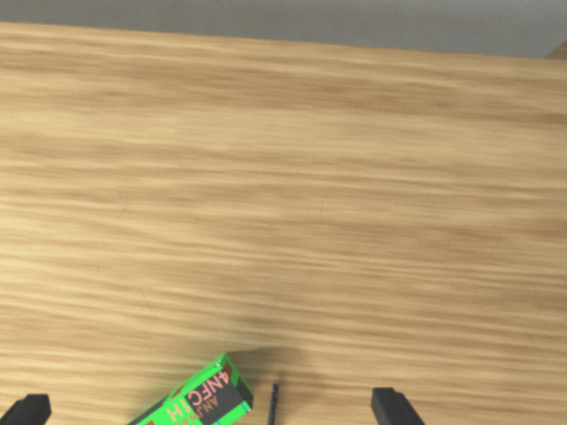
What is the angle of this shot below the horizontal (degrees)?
81
